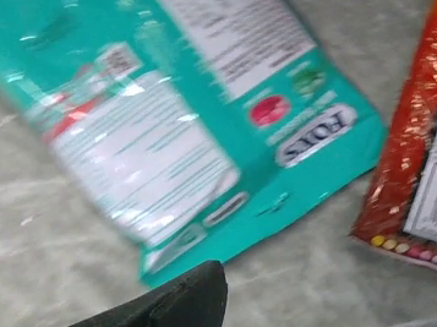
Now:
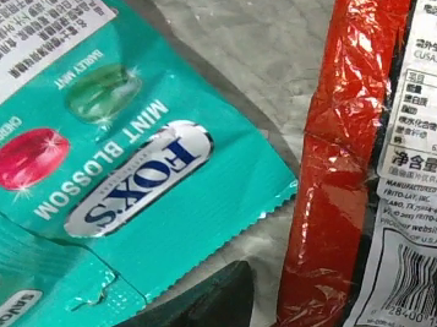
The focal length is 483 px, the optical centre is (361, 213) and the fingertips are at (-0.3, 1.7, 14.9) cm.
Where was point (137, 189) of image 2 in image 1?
[313, 139]
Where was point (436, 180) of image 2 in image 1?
out of view
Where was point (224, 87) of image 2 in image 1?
[359, 90]
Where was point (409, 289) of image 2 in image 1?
out of view
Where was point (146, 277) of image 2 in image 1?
[305, 198]
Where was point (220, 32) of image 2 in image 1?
[358, 62]
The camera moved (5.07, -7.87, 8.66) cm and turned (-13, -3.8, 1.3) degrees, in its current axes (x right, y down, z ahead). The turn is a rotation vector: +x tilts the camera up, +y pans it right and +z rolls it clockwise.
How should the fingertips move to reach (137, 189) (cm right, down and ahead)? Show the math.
Match in image 1: (313, 139)
Lens distortion: small
Without the rotation = (313, 139) rotated by (13, 3.8, -1.3) degrees = (340, 22)
Disparity in x = 340 - 137 = 203 px
Pixels from centre = 340 - 361 = -21 px
Depth = (focal length * move right - pixels from centre * move ahead) / disparity = (483 * 5.07 - (-21) * 8.66) / 203 = (2448.81 - (-181.86)) / 203 = 2630.67 / 203 = 13.0 cm
Right of the camera = (x - centre x) * depth / focal length = (137 - 361) * 13.0 / 483 = -6.0 cm
Down from the camera = (y - centre y) * depth / focal length = (189 - 213) * 13.0 / 483 = -0.6 cm
Offset = (right, down, depth) - fingertips = (-6.0, -0.6, 13.0) - (-0.3, 1.7, 14.9) = (-5.7, -2.3, -1.9) cm
Between the fingers? no
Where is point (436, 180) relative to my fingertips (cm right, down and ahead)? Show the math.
Match in image 1: out of view, so can't triangulate
Estimated depth ≈ 13.1 cm
Right of the camera = (x - centre x) * depth / focal length = (436 - 361) * 13.1 / 483 = 2.0 cm
Down from the camera = (y - centre y) * depth / focal length = (180 - 213) * 13.1 / 483 = -0.9 cm
Offset = (right, down, depth) - fingertips = (2.0, -0.9, 13.1) - (-0.3, 1.7, 14.9) = (2.3, -2.6, -1.8) cm
Between the fingers? no
